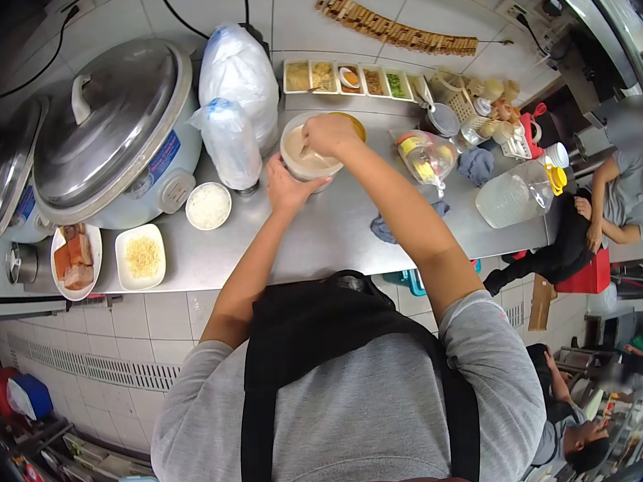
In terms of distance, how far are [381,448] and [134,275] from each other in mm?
624

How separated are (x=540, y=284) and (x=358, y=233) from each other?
2.15 m

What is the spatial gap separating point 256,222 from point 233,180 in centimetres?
18.0

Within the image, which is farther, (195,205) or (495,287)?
(495,287)

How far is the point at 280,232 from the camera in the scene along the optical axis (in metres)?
0.45

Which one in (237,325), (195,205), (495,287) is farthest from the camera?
(495,287)

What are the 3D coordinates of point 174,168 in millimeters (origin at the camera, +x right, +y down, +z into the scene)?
(-307, -152, 451)

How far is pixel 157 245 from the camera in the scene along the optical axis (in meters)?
0.52

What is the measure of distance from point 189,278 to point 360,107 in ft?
2.20

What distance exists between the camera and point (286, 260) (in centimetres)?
59.0

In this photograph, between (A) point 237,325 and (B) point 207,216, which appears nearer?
(A) point 237,325

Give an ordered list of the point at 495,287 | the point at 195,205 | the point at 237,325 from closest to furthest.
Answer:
the point at 237,325 → the point at 195,205 → the point at 495,287

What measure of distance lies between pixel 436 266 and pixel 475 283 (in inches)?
2.33

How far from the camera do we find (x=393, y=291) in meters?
1.27

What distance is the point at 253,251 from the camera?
42.5 centimetres

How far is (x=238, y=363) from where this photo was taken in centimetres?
23.2

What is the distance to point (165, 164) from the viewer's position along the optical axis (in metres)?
0.40

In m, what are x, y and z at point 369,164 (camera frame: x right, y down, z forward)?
(0.068, -0.108, 0.344)

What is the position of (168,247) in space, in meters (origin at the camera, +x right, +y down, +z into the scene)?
(-0.357, 0.014, 0.517)

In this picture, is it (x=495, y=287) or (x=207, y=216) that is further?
(x=495, y=287)

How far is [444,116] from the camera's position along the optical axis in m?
0.62

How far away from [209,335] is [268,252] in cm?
17.0

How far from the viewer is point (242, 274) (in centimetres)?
39.8
